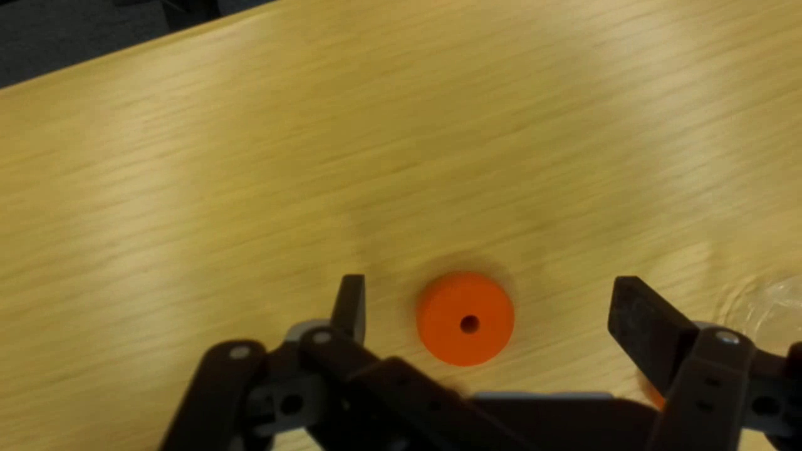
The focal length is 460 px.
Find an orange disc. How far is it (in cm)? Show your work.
Location: (466, 312)
Opposite edges: (416, 319), (514, 319)
Size in pixels = 514 - 416 = 98 px
True size ≈ 3.7 cm
Distance from the camera = focal length · true size / size in pixels = 460 · 3.7 / 98 = 17.4 cm
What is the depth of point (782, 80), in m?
0.18
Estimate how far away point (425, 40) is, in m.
0.16
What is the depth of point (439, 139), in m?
0.17
